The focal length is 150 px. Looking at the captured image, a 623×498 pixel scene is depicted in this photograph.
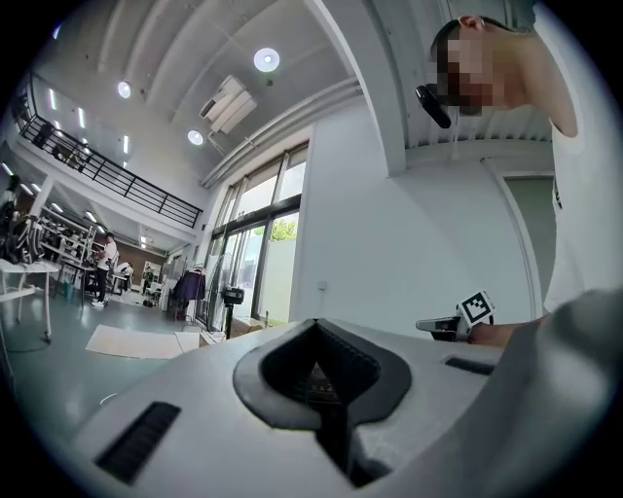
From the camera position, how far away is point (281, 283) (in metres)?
2.195

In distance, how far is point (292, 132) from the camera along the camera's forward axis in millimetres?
3116

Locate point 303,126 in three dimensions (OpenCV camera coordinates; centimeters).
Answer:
(-23.7, -290.5, 297.6)

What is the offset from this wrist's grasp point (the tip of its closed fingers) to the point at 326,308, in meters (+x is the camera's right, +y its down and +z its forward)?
(0.124, 0.554, 1.253)

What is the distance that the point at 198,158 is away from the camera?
4.502m

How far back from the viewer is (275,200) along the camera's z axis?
2.910 meters

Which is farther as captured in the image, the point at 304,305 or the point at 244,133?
the point at 244,133

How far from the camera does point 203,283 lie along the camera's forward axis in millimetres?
3126

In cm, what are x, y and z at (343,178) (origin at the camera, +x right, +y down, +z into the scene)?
(39.1, -88.8, 178.9)

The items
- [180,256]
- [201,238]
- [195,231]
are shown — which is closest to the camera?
[201,238]

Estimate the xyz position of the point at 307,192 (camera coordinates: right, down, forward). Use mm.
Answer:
(-85, -788, 2043)

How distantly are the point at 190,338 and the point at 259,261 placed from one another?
2121 millimetres

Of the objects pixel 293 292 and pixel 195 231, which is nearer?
pixel 293 292

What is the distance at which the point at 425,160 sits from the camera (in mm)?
1223

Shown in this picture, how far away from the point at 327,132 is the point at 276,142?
5.492 feet

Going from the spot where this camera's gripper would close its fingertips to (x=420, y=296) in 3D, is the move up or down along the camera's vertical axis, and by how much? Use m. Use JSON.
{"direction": "down", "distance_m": 0.346}

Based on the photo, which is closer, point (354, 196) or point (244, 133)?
point (354, 196)

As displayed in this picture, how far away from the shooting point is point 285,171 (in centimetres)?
324.6

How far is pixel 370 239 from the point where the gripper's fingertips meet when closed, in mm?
1375

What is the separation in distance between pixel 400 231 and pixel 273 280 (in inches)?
76.37

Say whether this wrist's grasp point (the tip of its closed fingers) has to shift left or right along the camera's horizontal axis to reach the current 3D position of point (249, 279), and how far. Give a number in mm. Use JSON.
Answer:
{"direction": "left", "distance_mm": 1187}

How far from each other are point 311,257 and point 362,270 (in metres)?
0.585

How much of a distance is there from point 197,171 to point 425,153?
23.201 ft

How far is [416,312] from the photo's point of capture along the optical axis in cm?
97.0

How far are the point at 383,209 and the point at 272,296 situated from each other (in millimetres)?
1973

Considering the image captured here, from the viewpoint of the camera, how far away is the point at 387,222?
4.353 ft

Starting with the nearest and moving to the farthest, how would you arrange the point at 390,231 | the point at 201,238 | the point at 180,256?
1. the point at 390,231
2. the point at 201,238
3. the point at 180,256
